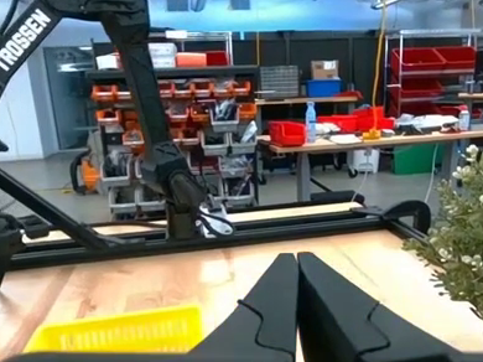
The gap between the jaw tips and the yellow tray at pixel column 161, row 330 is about 31.0 cm.
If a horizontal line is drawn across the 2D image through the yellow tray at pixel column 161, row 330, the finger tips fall above it.
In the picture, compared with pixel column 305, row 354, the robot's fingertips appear higher.
